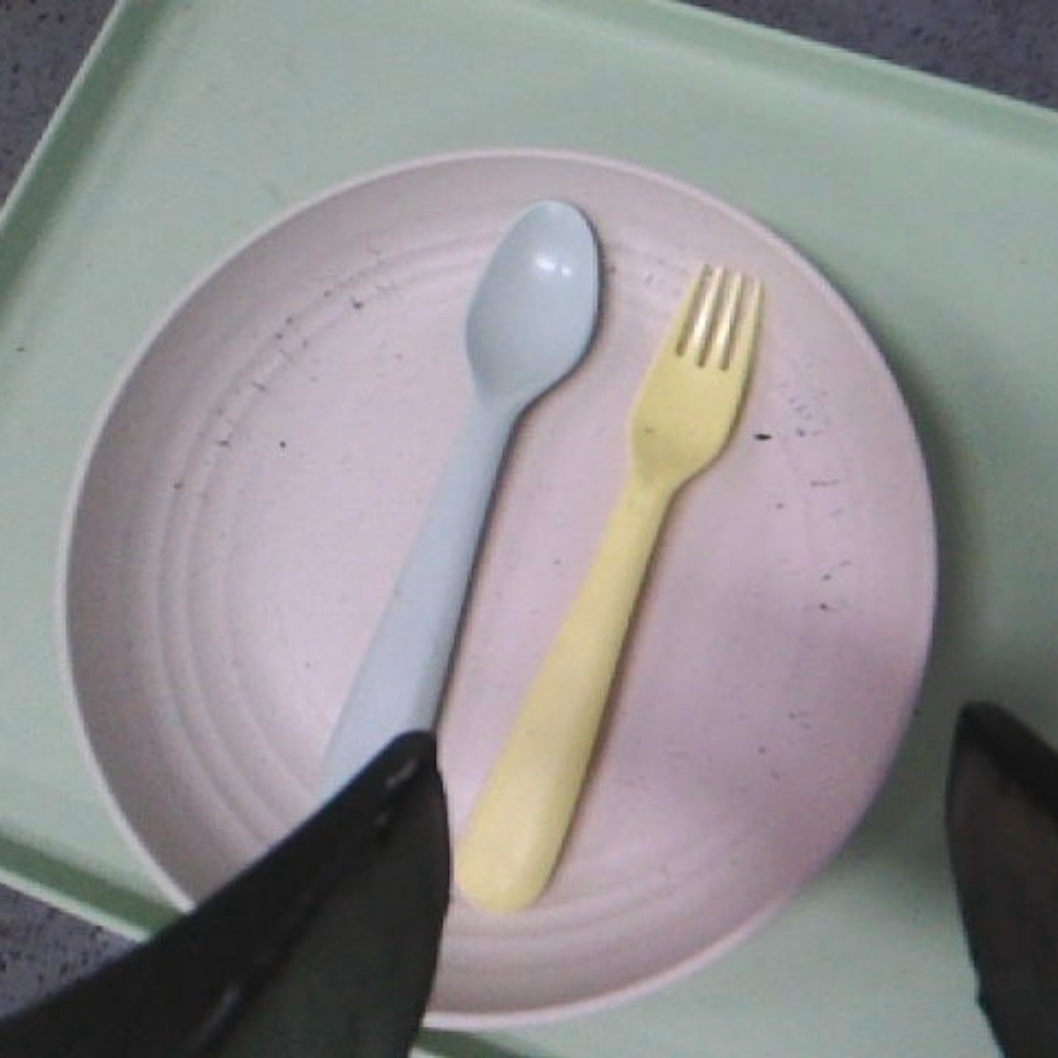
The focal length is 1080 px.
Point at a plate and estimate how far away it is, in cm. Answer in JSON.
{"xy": [805, 554], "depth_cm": 26.2}
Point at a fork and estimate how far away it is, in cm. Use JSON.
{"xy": [618, 574], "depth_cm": 25.9}
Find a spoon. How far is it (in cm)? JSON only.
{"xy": [463, 488], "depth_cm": 26.2}
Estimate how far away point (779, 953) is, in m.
0.247
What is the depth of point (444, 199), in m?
0.277
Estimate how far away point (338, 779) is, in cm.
24.8
